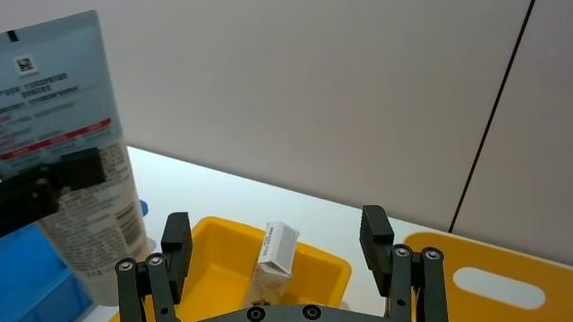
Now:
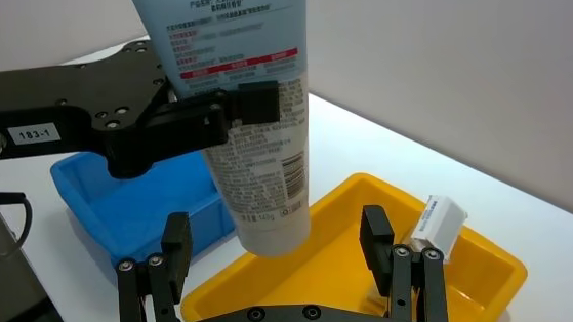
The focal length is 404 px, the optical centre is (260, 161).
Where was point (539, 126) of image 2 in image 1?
[337, 151]
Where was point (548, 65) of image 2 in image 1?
[332, 103]
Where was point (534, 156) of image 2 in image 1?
[339, 174]
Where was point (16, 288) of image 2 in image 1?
out of view
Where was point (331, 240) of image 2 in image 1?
[192, 285]
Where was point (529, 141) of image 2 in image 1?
[333, 163]
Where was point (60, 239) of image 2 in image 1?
out of view
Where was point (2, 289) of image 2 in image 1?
out of view
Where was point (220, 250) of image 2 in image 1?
out of view
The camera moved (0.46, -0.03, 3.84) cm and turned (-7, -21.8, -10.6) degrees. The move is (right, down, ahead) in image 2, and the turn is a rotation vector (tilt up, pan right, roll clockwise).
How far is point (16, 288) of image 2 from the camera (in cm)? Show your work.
In image 1: out of view, so can't triangulate
Depth ≈ 111.5 cm
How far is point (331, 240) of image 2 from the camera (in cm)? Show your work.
In image 1: (192, 285)
Lens distortion: small
With the camera's turn undone = (192, 285) rotated by (7, 21.8, 10.6) degrees = (330, 232)
Parallax in y = 232 − 240 = -8 px, too small to triangulate
Depth ≈ 44.3 cm
